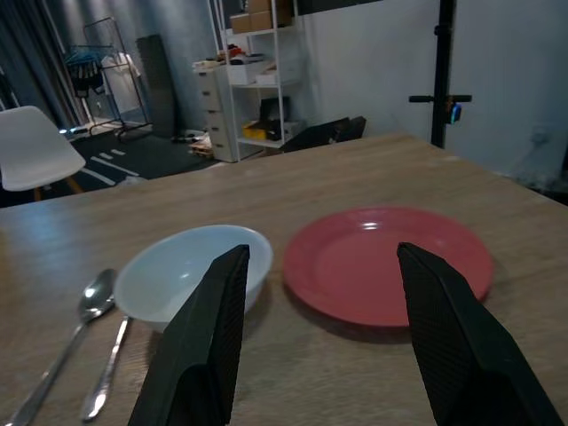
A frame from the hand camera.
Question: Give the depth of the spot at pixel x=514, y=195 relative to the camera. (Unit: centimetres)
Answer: 46.6

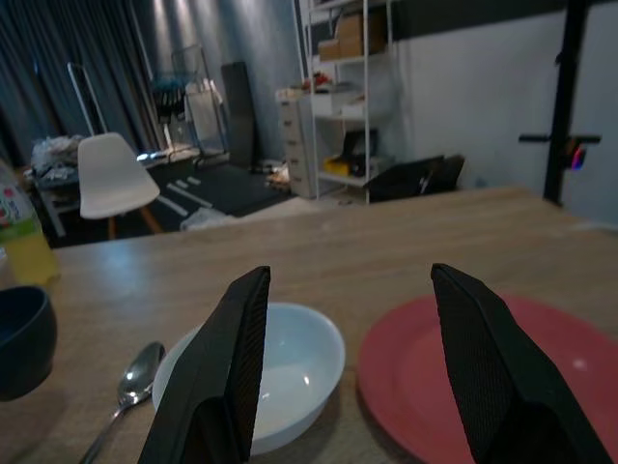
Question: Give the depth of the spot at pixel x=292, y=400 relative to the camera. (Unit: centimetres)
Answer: 30.6

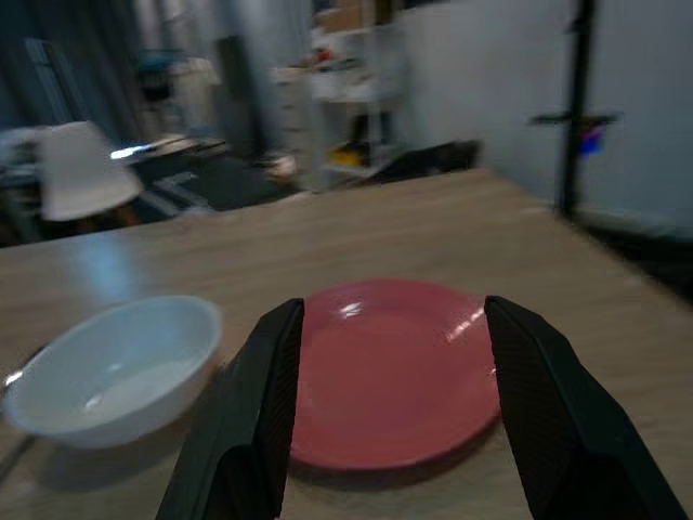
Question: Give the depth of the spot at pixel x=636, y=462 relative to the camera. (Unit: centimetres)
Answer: 6.4

